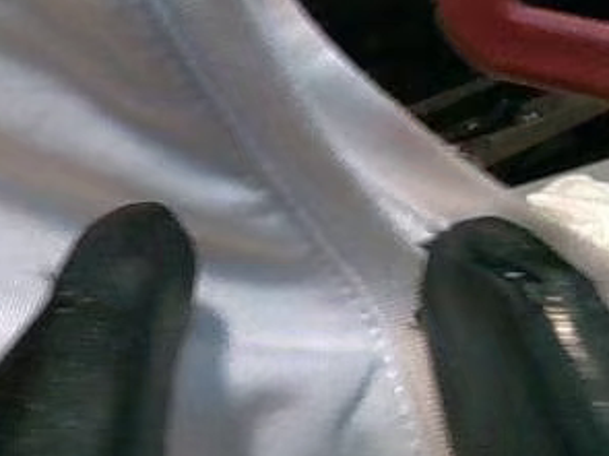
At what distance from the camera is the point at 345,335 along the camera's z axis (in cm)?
11.4

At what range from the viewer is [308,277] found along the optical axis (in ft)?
0.379

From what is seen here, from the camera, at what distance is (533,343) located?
7.7 cm

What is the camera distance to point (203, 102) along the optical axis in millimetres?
107

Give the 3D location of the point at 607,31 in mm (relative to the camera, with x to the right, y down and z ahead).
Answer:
(33, -21, 93)

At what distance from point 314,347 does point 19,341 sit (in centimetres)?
4.9

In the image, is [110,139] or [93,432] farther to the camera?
[110,139]

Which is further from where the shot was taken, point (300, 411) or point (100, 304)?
point (300, 411)

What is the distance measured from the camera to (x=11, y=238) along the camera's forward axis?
11.9 centimetres

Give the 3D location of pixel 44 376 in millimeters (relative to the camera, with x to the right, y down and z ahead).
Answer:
(-22, 12, 69)

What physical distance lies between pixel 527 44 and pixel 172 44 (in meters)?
0.042

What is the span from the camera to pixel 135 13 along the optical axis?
10.3 centimetres

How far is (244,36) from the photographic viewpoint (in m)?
0.103

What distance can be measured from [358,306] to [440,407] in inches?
0.76

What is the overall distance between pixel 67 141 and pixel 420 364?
2.23 inches

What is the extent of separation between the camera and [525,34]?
9.4cm

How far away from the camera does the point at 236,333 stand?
0.115m

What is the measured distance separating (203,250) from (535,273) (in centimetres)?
4.6

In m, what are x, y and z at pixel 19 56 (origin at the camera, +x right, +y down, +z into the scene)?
(-0.039, -0.023, 0.111)

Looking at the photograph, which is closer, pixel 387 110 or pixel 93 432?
pixel 93 432

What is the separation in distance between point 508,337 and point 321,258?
1.50 inches
